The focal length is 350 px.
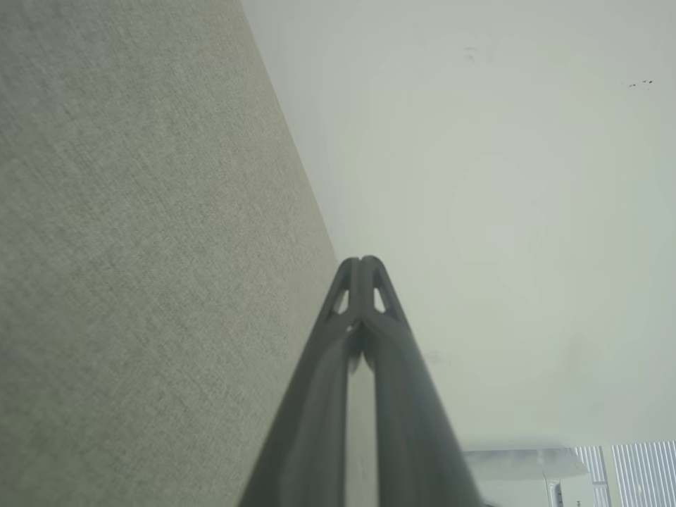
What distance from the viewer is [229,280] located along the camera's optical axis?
0.812 feet

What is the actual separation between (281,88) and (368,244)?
0.337 m

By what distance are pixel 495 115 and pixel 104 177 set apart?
0.559 meters

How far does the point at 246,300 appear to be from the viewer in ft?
0.863

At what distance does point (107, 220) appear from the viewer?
0.169 metres

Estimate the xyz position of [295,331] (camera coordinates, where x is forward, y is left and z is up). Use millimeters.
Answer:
(330, 39, -72)

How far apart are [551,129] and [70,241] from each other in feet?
2.108

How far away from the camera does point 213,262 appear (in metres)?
0.235

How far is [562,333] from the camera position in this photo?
0.805 m

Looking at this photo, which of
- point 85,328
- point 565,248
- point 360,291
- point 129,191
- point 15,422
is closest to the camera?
point 360,291

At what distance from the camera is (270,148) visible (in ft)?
1.141

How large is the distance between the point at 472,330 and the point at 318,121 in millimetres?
612

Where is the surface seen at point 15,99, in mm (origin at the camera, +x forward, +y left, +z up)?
(138, 124, 59)

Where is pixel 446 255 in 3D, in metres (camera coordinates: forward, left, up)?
(0.718, -0.232, -0.003)

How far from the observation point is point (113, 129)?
17.7 centimetres

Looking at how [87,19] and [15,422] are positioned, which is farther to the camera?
[87,19]

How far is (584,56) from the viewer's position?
46.8 centimetres

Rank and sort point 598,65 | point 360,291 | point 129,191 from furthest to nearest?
point 598,65 → point 129,191 → point 360,291

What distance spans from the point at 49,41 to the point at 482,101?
546mm

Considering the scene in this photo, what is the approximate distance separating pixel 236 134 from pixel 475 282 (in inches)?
24.76

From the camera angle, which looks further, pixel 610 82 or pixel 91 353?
pixel 610 82

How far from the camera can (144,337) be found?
181 mm

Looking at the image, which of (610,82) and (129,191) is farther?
(610,82)
